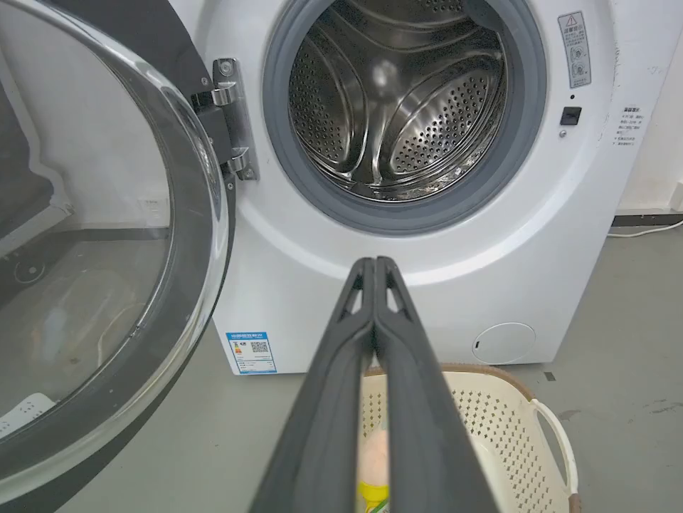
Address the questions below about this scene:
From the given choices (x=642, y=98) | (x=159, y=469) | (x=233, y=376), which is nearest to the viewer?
(x=642, y=98)

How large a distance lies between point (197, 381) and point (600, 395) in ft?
2.515

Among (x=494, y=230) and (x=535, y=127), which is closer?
(x=535, y=127)

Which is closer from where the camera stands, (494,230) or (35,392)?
(35,392)

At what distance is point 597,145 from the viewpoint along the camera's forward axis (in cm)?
39.1

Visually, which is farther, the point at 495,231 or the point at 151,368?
the point at 495,231

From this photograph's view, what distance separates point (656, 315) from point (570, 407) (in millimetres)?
379

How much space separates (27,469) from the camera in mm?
221

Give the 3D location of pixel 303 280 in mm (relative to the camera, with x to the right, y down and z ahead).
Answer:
(-57, 37, 533)

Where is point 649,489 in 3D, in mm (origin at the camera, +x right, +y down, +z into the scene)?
(461, 353, 457)

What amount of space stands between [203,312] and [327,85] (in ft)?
1.917

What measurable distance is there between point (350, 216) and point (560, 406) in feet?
1.688

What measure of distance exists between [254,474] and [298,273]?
1.048 ft

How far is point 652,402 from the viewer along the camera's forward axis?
1.853 ft

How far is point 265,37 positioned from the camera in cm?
37.6

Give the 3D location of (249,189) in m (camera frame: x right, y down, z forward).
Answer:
(-0.122, -0.088, 0.476)

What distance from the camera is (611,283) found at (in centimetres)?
82.7

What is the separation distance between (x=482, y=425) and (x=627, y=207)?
36.51 inches

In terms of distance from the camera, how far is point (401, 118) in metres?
0.761

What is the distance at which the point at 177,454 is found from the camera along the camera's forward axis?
0.595 meters

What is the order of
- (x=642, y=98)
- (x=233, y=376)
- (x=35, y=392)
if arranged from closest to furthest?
(x=35, y=392) < (x=642, y=98) < (x=233, y=376)

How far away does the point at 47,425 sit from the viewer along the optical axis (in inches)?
10.69

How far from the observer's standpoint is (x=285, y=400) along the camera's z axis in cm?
64.8
